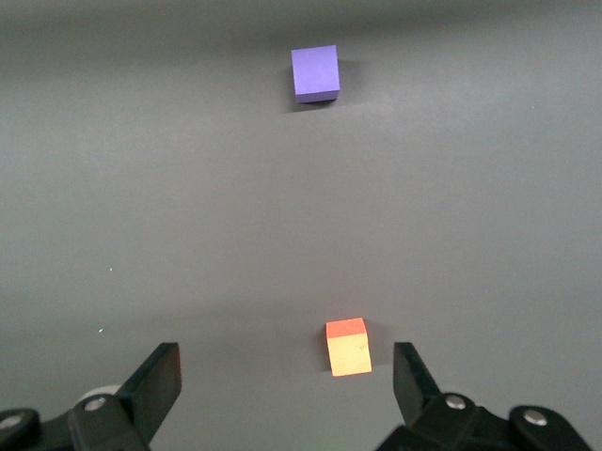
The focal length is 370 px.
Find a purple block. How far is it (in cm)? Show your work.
Location: (316, 63)
Opposite edges: (293, 76), (338, 72)
Span in pixels = √((338 − 293)² + (76 − 72)²) = 45 px
True span ≈ 6.1 cm
Depth = focal length × true span / span in pixels = 370 × 6.1 / 45 = 50.2 cm
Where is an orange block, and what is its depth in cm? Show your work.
Location: (345, 335)
Opposite edges: (344, 320), (352, 374)
Span in pixels = √((352 − 344)² + (374 − 320)²) = 55 px
True span ≈ 8.2 cm
Depth = focal length × true span / span in pixels = 370 × 8.2 / 55 = 55.2 cm
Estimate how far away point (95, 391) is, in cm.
64.0
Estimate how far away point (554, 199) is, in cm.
56.4
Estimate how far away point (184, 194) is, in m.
0.585
